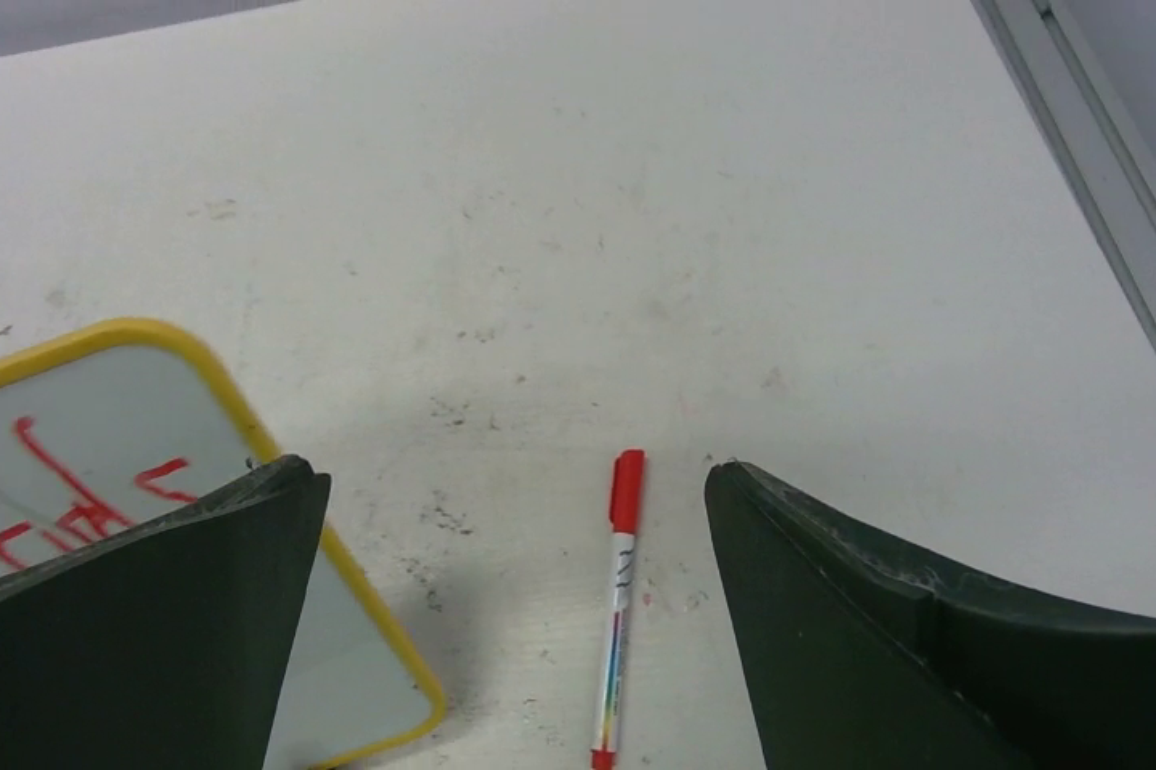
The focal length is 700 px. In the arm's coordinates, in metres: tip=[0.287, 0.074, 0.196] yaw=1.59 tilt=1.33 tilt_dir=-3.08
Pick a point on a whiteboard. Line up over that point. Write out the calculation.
Whiteboard: pixel (37, 453)
Spot straight below the gripper: (585, 606)
Offset right in the picture: about -0.130 m
Offset up in the picture: about 0.014 m
Picture right, in the arm's axes = (cos(yaw), sin(yaw)) = (cos(1.59), sin(1.59)) = (-0.019, 1.000)
Picture up, in the arm's axes = (-sin(yaw), cos(yaw)) = (-1.000, -0.019)
Move = offset right * picture right + offset up * picture up = -0.130 * (-0.019, 1.000) + 0.014 * (-1.000, -0.019) = (-0.012, -0.130) m
New position = tip + move = (0.287, 0.074) + (-0.012, -0.130) = (0.275, -0.056) m
Length of the move = sqrt((-0.012)^2 + (-0.130)^2) = 0.131 m
Lined up to begin with (within 0.02 m)? 0.131 >= 0.02, so no
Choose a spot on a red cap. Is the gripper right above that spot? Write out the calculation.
Red cap: pixel (628, 477)
Spot straight below the gripper: (585, 606)
Offset right in the picture: about 0.024 m
Offset up in the picture: about 0.061 m
Picture right, in the arm's axes = (cos(yaw), sin(yaw)) = (cos(1.59), sin(1.59)) = (-0.019, 1.000)
Picture up, in the arm's axes = (-sin(yaw), cos(yaw)) = (-1.000, -0.019)
Move = offset right * picture right + offset up * picture up = 0.024 * (-0.019, 1.000) + 0.061 * (-1.000, -0.019) = (-0.061, 0.023) m
New position = tip + move = (0.287, 0.074) + (-0.061, 0.023) = (0.226, 0.097) m
Length of the move = sqrt((-0.061)^2 + 0.023^2) = 0.065 m
Lined up (within 0.02 m)? 0.065 >= 0.02, so no
